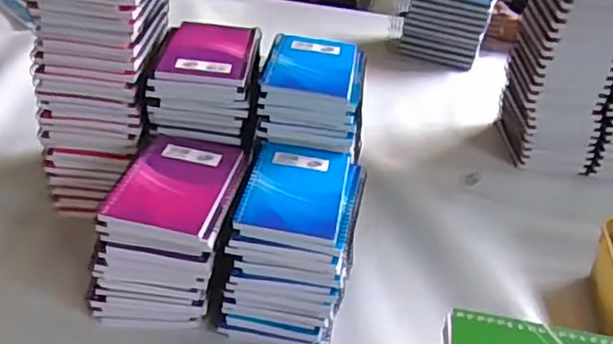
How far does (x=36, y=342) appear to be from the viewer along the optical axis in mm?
526

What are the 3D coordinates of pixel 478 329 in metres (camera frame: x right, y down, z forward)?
(0.105, 0.096, 0.396)

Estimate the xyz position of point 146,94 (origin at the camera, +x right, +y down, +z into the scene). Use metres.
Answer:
(-0.147, -0.071, 0.593)

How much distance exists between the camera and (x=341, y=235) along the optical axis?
0.516 metres

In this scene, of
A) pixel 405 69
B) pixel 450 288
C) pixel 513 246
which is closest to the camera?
pixel 450 288

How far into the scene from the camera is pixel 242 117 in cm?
60.3

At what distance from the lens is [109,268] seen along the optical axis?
1.704 ft

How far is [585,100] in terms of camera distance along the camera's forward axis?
810mm

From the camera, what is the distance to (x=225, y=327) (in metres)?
0.556

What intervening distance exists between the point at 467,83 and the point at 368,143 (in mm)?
329

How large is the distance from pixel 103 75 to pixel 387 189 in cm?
34.3

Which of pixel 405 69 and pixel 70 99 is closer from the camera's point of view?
pixel 70 99

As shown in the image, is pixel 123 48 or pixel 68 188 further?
pixel 68 188

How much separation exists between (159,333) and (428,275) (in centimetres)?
27.1

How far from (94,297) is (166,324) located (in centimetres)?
6.4

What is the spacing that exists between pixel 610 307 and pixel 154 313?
1.334 feet

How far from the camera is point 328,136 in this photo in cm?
60.9

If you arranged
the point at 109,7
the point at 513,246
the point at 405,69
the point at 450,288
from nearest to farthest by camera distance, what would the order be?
the point at 109,7 < the point at 450,288 < the point at 513,246 < the point at 405,69

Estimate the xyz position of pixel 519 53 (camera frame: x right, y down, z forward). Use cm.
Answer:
(28.2, -15.8, 85.8)

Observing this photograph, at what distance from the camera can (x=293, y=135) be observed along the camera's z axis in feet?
2.006

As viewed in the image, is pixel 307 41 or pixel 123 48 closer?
pixel 123 48

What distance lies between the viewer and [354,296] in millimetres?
621

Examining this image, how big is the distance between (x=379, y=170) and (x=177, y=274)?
1.114 feet
